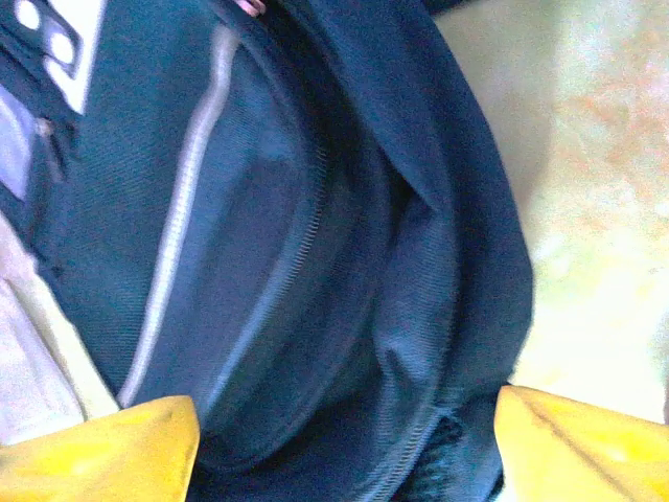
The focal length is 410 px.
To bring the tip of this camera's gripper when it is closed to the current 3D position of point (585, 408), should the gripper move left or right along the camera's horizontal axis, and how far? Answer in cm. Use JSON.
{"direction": "right", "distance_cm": 4.6}

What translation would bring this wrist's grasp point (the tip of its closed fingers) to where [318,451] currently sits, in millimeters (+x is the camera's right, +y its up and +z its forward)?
(-10, -50, 82)

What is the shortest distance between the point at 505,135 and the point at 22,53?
277mm

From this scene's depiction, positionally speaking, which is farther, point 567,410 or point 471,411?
point 471,411

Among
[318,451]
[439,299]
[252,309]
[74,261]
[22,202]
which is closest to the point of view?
[439,299]

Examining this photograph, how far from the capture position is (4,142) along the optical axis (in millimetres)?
296

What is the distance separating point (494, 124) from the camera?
14.6cm

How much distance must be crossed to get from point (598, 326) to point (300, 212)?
0.110 m

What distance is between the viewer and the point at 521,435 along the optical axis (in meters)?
0.080

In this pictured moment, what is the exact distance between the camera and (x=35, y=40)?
0.757 feet

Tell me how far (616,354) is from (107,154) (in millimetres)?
234

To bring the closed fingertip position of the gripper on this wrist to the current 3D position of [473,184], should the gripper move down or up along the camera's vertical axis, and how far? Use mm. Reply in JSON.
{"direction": "up", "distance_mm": 56}

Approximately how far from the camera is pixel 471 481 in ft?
0.408

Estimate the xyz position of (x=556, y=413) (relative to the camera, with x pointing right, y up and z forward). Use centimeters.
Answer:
(4.1, -3.0, 7.5)

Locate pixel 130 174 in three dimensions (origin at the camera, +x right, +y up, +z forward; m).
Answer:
(-0.099, 0.037, 0.193)

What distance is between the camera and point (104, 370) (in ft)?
0.845

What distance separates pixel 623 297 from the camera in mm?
134

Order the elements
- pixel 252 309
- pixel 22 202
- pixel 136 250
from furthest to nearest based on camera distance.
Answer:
pixel 22 202, pixel 136 250, pixel 252 309

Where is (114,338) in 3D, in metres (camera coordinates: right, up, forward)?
(-0.134, -0.052, 0.242)

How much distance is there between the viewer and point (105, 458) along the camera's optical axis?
2.59 inches

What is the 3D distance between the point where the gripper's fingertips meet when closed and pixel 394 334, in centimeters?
2.5

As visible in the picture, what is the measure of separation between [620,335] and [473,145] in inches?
3.31

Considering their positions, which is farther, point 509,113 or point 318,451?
point 318,451

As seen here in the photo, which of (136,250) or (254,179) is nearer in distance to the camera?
(254,179)

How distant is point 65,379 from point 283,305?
448mm

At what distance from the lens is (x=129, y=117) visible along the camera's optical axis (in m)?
0.185

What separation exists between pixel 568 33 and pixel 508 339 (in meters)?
0.099
